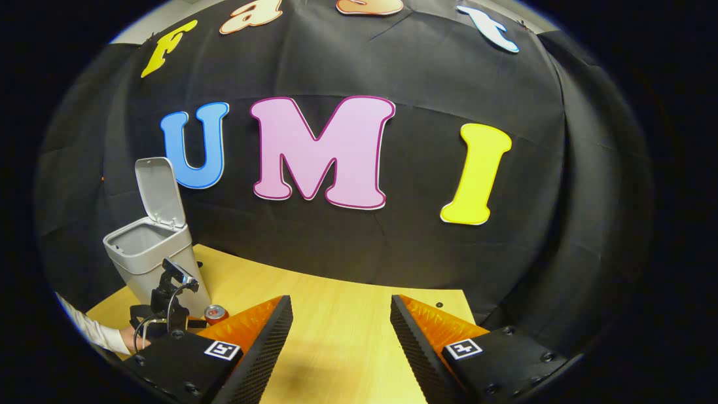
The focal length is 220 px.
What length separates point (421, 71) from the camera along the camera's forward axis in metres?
0.422

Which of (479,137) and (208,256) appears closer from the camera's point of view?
(479,137)

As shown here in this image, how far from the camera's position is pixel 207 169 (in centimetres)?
52.4

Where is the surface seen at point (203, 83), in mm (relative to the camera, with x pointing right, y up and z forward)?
(-471, 434, 413)

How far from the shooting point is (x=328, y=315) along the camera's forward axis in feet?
1.740

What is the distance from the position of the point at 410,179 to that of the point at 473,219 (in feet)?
0.789

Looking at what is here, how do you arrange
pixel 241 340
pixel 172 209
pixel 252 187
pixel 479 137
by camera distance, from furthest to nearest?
pixel 252 187, pixel 479 137, pixel 172 209, pixel 241 340

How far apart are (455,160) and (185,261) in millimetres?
763

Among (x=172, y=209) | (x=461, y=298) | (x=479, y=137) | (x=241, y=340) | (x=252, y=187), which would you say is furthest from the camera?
(x=461, y=298)

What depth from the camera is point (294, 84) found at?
1.443 ft

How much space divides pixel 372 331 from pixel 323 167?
20.92 inches

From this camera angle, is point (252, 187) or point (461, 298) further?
point (461, 298)

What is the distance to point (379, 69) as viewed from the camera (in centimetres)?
42.6

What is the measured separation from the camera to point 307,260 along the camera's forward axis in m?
0.657

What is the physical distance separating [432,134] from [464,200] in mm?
219

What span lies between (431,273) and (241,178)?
69.5 cm

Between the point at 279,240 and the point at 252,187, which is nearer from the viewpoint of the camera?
the point at 252,187

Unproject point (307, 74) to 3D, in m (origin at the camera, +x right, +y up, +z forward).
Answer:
(-0.121, 0.370, 0.431)

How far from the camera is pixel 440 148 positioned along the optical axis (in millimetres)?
488

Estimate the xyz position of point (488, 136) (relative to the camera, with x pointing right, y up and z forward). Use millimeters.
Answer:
(354, 203, 464)

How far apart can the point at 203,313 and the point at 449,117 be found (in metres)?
0.945

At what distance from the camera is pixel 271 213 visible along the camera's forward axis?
58.4cm

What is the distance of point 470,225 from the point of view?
558 millimetres
